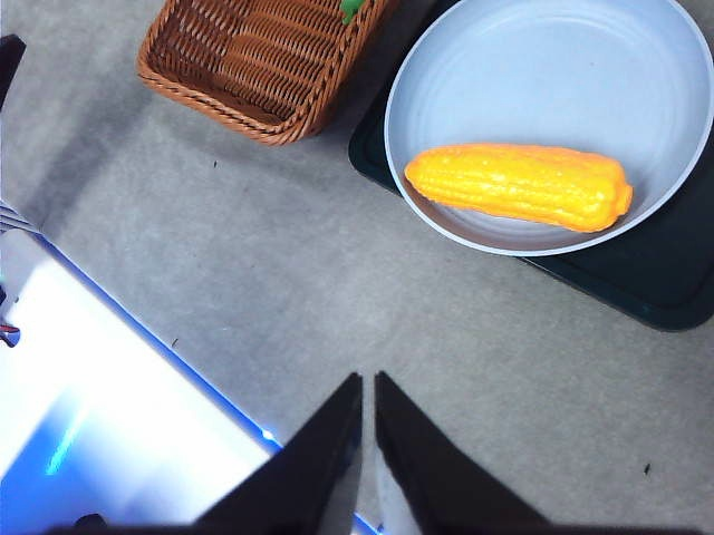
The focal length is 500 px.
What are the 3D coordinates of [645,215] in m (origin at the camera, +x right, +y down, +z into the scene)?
(0.155, -0.028, 0.281)

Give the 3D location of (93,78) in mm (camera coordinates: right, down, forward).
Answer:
(-292, -201, 541)

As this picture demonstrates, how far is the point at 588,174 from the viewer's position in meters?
0.278

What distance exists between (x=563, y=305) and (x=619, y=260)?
0.139ft

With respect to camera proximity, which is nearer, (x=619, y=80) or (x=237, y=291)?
(x=619, y=80)

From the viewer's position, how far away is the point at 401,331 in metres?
0.348

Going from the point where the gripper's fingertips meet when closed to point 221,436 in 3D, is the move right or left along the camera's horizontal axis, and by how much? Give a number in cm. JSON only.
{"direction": "left", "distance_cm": 10.9}

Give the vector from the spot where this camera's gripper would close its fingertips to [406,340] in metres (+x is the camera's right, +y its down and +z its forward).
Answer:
(0.027, 0.022, 0.222)

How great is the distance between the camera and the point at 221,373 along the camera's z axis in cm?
39.3

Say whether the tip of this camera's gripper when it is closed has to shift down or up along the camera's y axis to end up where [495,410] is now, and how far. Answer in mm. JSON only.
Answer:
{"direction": "down", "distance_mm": 61}

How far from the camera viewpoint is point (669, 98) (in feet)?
1.010

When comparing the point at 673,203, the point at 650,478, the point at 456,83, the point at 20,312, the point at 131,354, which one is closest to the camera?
the point at 650,478

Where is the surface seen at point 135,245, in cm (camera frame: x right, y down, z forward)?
(-21.0, -1.8, 46.0)

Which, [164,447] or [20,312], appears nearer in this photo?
[164,447]

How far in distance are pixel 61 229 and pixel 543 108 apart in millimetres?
457

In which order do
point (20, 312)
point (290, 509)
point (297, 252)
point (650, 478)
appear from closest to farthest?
point (290, 509) < point (650, 478) < point (297, 252) < point (20, 312)

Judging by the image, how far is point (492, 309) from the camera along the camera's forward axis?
33.0cm

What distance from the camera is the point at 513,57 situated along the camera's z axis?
358 mm

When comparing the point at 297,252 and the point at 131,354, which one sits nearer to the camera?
the point at 297,252

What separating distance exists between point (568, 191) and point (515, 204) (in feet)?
0.097

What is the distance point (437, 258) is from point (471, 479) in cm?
28.2

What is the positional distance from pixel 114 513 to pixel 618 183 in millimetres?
423

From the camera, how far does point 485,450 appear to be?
31.1 centimetres

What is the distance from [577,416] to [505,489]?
0.835 feet

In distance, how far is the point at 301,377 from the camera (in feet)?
1.206

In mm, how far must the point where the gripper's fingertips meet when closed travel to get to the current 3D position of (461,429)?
218

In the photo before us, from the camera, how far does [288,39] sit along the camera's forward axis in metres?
0.434
